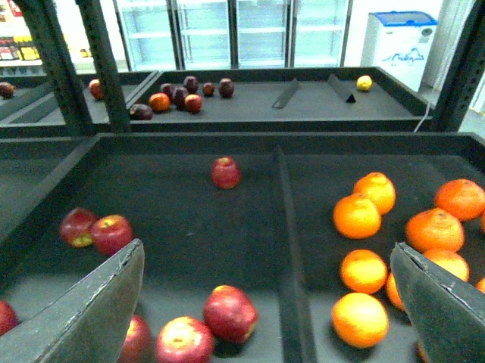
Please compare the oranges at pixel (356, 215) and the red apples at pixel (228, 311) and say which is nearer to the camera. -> That would be the red apples.
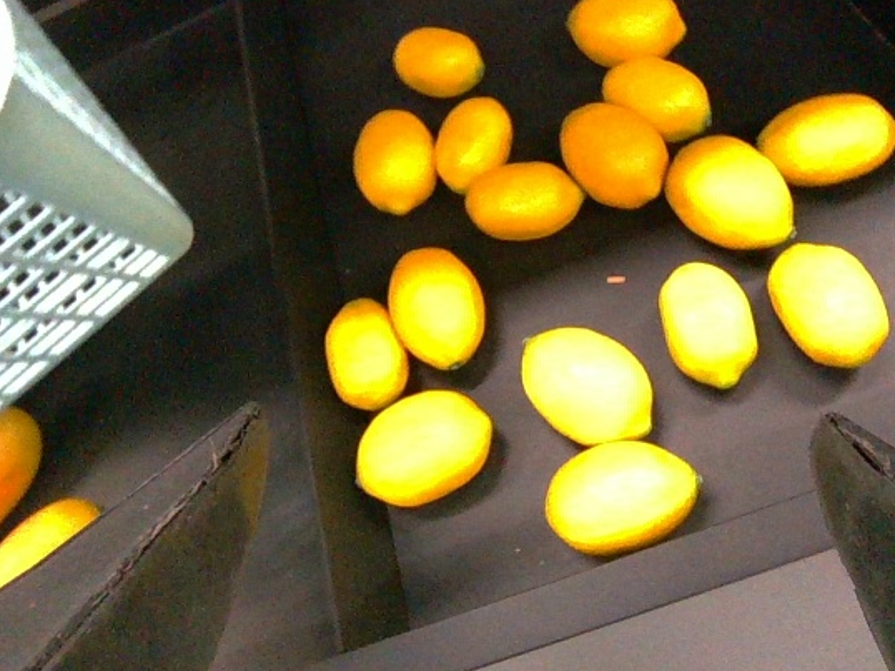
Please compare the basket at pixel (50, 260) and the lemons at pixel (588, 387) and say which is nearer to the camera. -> That would be the basket.
